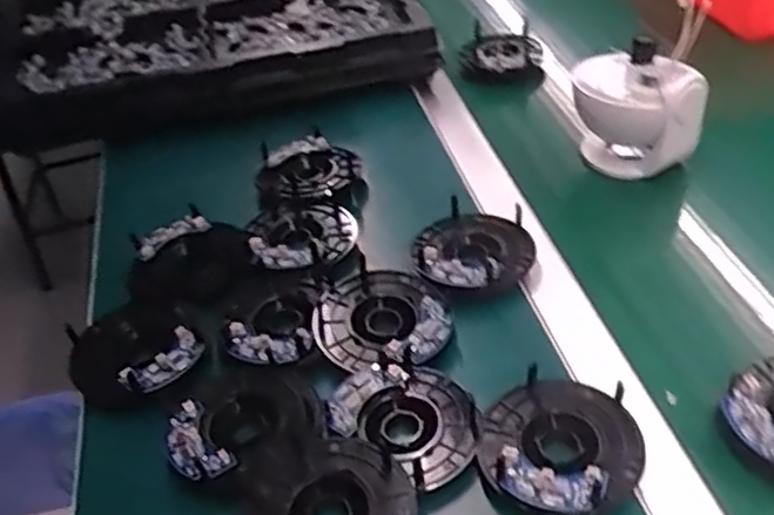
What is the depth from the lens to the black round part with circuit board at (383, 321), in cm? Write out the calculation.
Edges: (311, 323), (453, 323)
Physical size across the view ≈ 10.8 cm
Size in pixels = 453 - 311 = 142 px
Focal length ≈ 750 px
Depth = focal length * physical size / size in pixels = 750 * 10.8 / 142 = 57.0 cm
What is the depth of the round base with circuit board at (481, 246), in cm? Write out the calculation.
Edges: (411, 247), (536, 248)
Physical size across the view ≈ 10.4 cm
Size in pixels = sqrt((536 - 411)^2 + (248 - 247)^2) = 125 px
Depth = focal length * physical size / size in pixels = 750 * 10.4 / 125 = 62.4 cm
